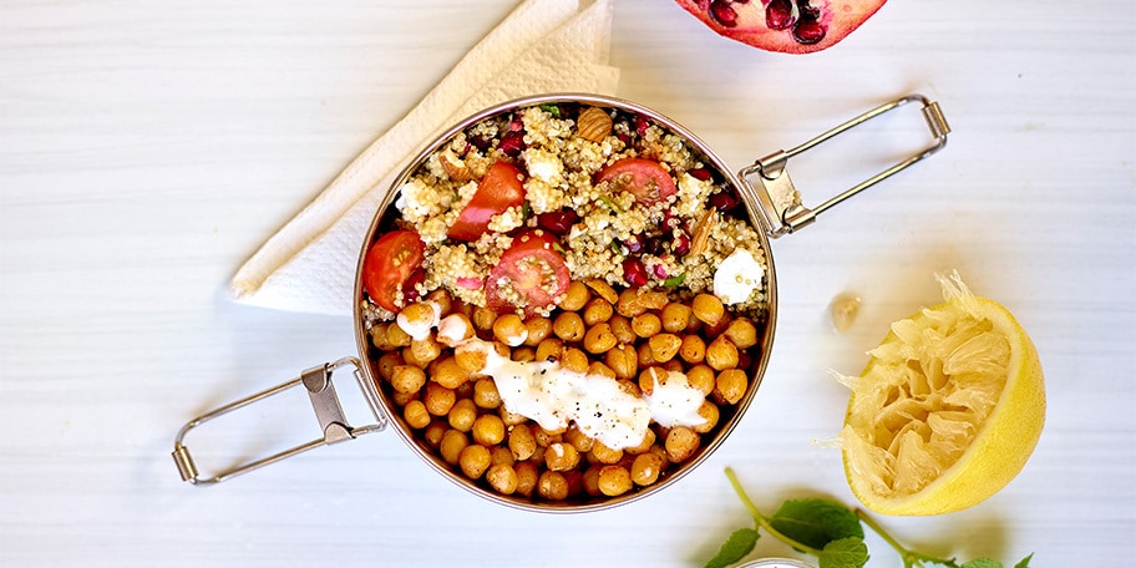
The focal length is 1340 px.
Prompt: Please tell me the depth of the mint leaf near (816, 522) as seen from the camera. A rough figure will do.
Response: 436 millimeters

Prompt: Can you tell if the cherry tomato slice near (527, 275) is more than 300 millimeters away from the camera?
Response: yes

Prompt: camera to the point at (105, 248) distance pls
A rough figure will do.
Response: 428 millimeters

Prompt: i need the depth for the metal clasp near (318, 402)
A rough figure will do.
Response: 400 millimeters

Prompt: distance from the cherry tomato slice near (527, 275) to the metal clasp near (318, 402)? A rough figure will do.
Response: 74 millimeters

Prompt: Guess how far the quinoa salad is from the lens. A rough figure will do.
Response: 399 millimeters

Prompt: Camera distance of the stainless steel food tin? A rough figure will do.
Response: 400 millimeters

